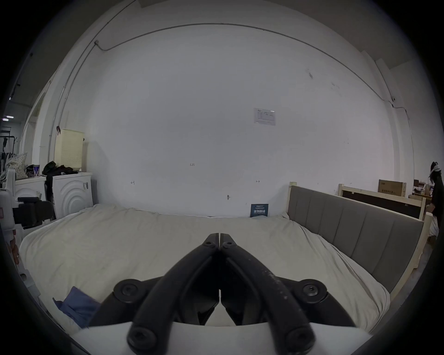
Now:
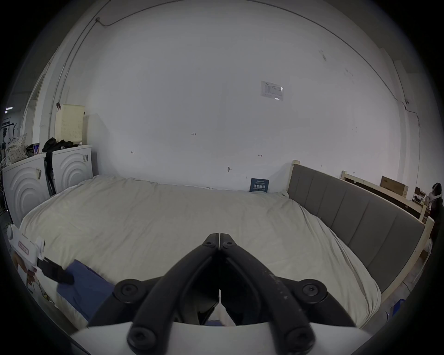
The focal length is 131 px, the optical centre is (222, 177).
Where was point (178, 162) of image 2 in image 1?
[178, 192]
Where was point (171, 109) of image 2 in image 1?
[169, 141]
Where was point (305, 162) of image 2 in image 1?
[302, 183]
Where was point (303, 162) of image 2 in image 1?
[300, 183]
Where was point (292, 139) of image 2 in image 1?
[287, 161]
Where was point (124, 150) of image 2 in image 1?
[124, 180]
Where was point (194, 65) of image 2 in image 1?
[189, 96]
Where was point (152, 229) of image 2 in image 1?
[158, 260]
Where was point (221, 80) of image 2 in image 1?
[216, 109]
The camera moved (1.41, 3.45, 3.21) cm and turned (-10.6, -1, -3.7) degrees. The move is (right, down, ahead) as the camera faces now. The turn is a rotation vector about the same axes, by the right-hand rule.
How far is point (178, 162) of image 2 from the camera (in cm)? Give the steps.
Same point in image 1: (178, 192)
Lens distortion: small
Corrected for the turn = (178, 192) rotated by (10.6, 1, 3.7) degrees = (181, 165)
Disparity in x = 181 - 178 = 3 px, too small to triangulate
Estimated depth ≈ 116.3 cm
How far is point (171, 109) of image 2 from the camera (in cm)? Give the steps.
Same point in image 1: (169, 141)
Lens distortion: too large to triangulate
Estimated depth ≈ 104.2 cm
